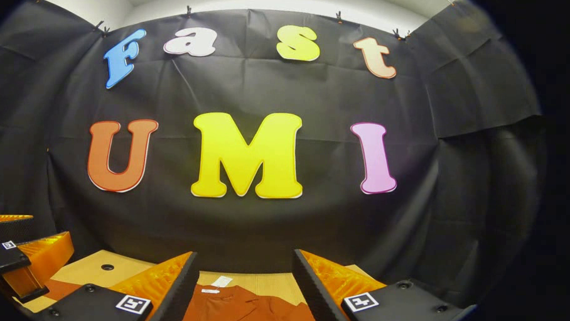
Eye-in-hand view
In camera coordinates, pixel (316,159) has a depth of 67 centimeters.
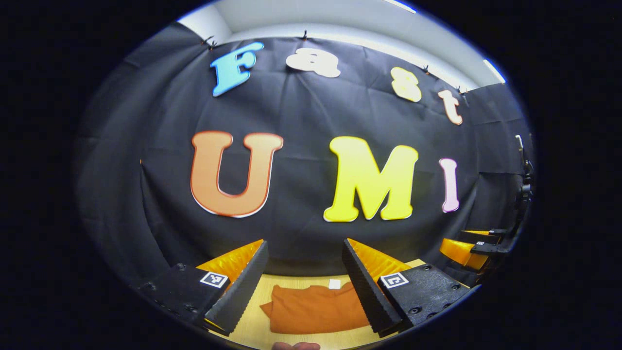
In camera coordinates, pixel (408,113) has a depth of 47 centimeters.
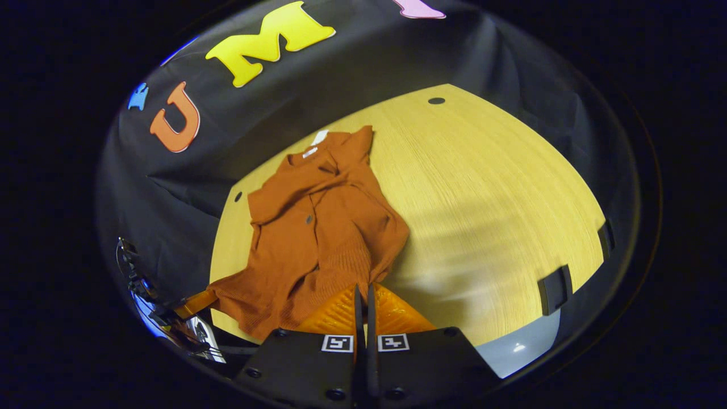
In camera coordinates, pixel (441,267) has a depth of 22 centimeters.
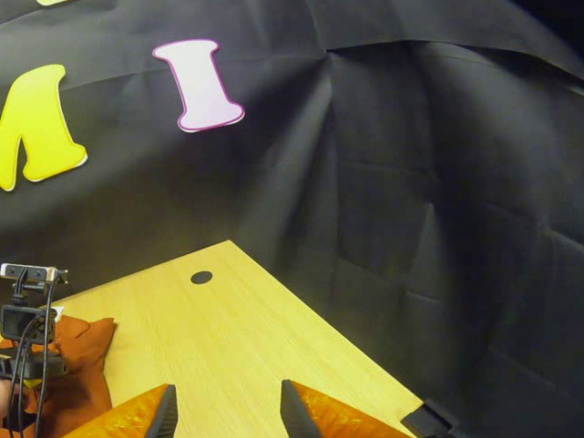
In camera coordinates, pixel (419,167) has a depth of 68 centimeters.
